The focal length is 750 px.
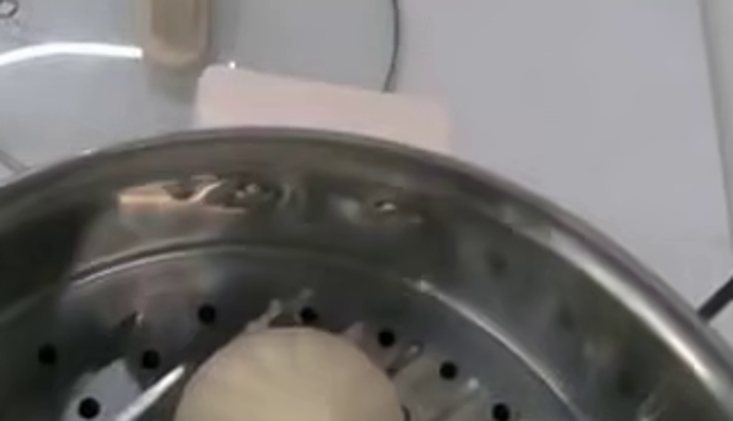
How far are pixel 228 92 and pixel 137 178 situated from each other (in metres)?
0.042

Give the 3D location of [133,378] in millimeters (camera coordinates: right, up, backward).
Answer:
(-76, -54, -232)

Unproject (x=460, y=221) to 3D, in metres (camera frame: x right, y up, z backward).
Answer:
(0.025, -0.004, -0.215)

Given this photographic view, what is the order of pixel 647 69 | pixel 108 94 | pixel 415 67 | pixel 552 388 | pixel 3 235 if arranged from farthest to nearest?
pixel 647 69 > pixel 415 67 > pixel 108 94 > pixel 552 388 > pixel 3 235

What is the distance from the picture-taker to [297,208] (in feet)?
0.727

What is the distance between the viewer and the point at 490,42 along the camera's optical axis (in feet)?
1.666

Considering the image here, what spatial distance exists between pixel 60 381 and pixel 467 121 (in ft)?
1.059

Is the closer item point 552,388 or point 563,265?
point 563,265

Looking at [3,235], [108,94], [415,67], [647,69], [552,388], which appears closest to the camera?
[3,235]

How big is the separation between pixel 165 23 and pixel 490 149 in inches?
8.22

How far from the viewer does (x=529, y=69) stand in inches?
20.03

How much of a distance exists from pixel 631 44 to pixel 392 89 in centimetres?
17.6

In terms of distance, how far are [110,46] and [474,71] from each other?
225 millimetres

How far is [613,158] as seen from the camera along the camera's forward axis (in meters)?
0.503

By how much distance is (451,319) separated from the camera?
0.848 feet

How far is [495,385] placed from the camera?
0.259 m

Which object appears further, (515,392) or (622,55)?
(622,55)

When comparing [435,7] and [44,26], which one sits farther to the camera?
[435,7]

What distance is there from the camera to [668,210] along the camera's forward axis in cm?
50.1

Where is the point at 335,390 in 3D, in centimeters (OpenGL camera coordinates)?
(-1.0, -5.5, -22.6)

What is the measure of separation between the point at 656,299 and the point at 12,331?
0.183 metres

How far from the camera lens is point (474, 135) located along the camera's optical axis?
0.481m

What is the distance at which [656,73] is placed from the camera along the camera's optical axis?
21.07 inches
